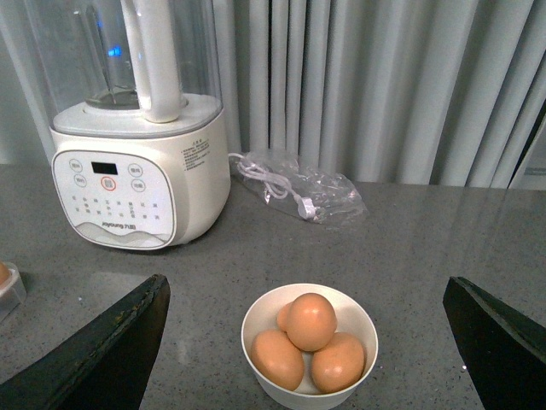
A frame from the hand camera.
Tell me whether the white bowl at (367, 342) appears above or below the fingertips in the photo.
below
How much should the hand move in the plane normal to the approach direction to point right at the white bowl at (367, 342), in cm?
7.5 cm to the right and 18.3 cm down
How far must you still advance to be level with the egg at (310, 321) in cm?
11.7 cm
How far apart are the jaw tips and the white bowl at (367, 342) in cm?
23.4 cm
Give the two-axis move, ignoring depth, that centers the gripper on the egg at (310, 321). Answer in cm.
2.2 cm to the right and 14.6 cm down
